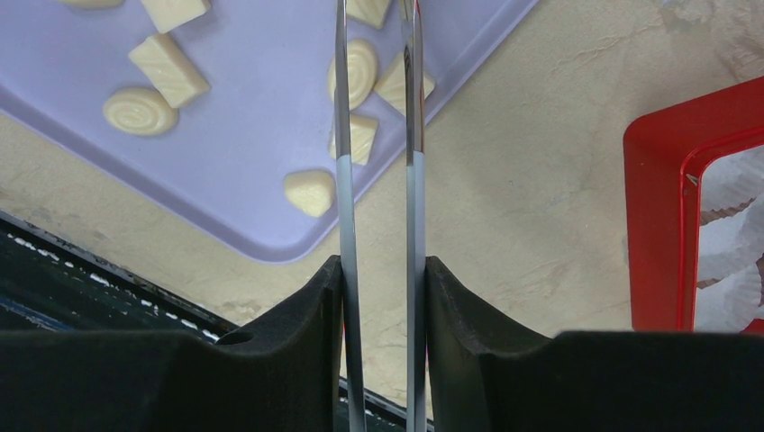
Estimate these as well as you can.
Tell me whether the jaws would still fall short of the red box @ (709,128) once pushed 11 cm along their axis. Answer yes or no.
no
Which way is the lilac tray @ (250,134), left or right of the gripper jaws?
left
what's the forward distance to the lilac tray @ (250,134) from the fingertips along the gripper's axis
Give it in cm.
10.7 cm
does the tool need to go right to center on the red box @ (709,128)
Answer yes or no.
yes
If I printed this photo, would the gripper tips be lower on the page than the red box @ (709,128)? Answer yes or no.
yes
